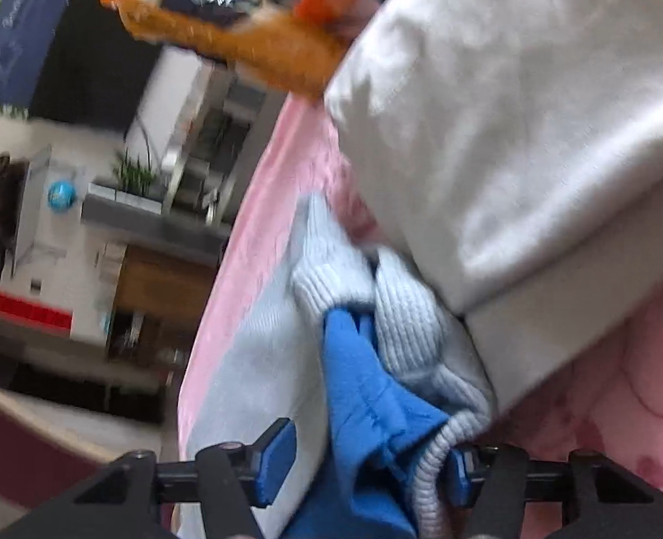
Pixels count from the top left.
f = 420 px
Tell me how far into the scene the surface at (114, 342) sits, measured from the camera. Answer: About 2.40 meters
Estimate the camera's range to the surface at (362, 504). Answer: About 0.09 meters
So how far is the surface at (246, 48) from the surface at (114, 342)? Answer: About 2.48 meters
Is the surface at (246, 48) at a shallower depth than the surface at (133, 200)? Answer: Yes
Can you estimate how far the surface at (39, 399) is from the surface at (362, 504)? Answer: About 4.38 meters
